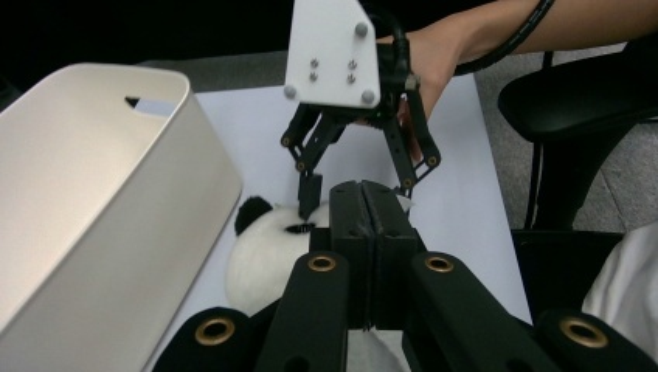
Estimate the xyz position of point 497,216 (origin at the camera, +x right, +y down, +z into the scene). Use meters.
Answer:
(0.165, 0.030, 0.330)

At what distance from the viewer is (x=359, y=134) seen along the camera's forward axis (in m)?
0.417

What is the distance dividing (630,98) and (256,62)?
1429 millimetres

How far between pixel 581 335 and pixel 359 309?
4.5cm

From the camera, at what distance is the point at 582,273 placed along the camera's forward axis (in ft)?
1.238

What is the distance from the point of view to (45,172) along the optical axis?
1.192 feet

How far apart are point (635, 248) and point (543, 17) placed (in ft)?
0.850

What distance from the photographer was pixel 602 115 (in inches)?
13.30

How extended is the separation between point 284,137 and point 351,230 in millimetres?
187

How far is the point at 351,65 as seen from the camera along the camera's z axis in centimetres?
17.0

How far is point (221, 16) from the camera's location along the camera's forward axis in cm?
132.0

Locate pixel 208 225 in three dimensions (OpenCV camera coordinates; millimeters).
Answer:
(-122, 40, 340)

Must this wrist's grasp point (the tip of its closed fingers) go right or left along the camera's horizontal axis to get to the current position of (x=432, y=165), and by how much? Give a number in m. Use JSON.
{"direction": "right", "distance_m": 0.059}

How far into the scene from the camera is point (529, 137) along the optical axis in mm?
353

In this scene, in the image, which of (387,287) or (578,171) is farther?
(578,171)

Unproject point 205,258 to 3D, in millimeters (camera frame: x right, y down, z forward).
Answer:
(-131, 76, 356)

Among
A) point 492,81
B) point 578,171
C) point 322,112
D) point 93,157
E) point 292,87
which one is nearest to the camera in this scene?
point 292,87

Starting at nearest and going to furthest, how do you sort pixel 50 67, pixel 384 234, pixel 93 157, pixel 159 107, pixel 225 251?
1. pixel 384 234
2. pixel 225 251
3. pixel 93 157
4. pixel 159 107
5. pixel 50 67

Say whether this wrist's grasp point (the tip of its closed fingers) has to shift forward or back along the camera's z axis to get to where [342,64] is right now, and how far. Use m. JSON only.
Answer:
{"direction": "forward", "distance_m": 0.059}

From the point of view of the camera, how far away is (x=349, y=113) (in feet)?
0.757

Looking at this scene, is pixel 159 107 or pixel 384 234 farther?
pixel 159 107

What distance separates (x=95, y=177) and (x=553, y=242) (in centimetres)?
62.2

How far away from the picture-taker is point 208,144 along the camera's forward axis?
31.6cm

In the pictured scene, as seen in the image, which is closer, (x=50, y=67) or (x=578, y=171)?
(x=578, y=171)

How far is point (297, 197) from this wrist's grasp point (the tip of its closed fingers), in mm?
274

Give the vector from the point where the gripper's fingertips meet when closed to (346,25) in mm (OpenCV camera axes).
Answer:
(-1, -87, 53)

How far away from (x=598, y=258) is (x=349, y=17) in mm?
404
